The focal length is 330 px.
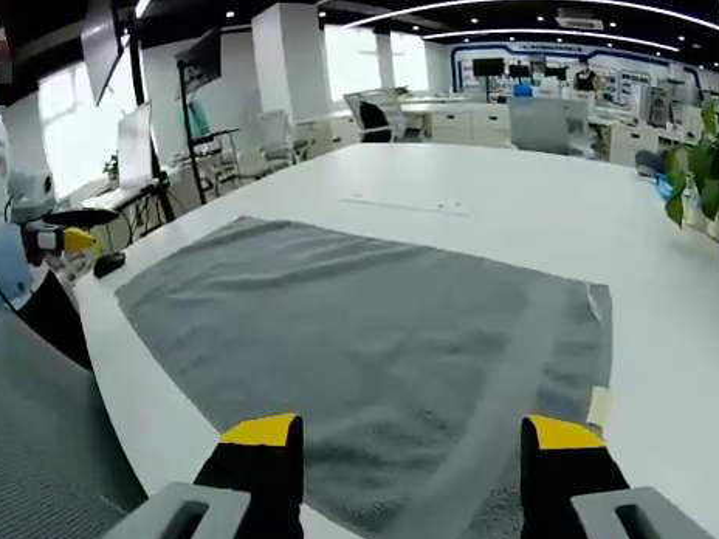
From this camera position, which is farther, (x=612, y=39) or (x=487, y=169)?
(x=612, y=39)

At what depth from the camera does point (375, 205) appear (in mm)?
623

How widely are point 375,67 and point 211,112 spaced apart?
12.130ft

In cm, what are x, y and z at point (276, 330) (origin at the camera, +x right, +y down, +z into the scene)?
(-8.9, 6.4, 33.6)

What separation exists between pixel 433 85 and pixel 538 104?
4923 millimetres

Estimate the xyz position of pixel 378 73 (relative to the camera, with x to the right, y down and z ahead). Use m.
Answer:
(0.289, -4.197, 6.111)

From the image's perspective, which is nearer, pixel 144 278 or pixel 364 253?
pixel 364 253

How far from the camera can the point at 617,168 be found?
703 mm

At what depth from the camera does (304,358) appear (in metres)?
0.295

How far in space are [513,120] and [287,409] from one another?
2.553 meters

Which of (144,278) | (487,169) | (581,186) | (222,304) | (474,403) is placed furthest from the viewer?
(487,169)

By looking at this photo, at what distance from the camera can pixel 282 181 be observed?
934mm

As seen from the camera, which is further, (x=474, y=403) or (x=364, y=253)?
(x=364, y=253)

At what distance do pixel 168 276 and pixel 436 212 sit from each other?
479 millimetres

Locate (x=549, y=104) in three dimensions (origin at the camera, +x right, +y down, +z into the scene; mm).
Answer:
(1375, -1266, 1925)

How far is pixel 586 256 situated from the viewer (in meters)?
0.358

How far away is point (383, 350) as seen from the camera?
288mm

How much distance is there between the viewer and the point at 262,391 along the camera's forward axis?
0.875ft

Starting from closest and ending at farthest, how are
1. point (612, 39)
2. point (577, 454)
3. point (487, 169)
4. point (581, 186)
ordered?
point (577, 454) < point (581, 186) < point (487, 169) < point (612, 39)

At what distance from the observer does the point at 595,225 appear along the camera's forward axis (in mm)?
427

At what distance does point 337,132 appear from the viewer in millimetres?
3685

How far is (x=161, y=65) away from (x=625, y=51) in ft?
26.423

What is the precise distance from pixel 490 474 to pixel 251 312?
304mm
